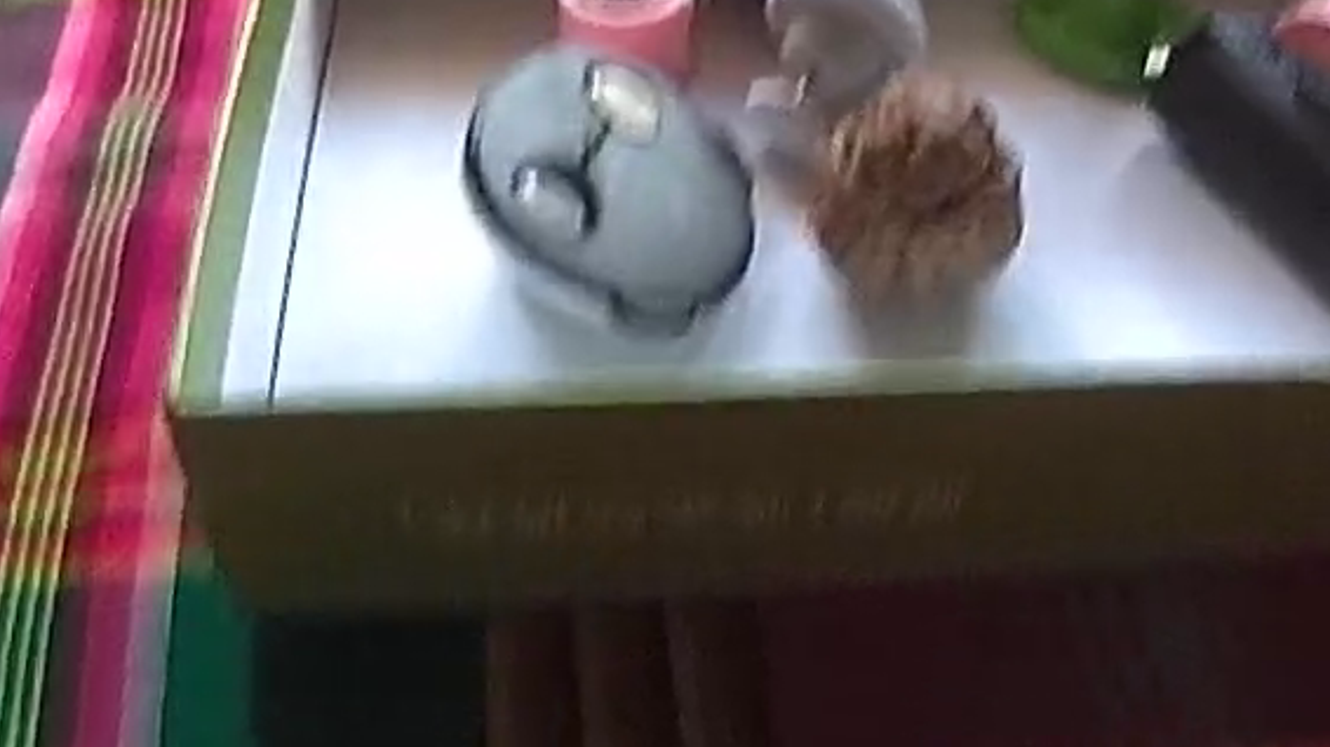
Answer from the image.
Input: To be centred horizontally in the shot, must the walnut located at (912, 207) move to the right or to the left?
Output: Left
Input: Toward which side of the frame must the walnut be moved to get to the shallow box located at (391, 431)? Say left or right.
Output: Left
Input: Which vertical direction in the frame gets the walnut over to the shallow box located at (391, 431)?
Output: Down
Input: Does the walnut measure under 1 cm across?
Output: No
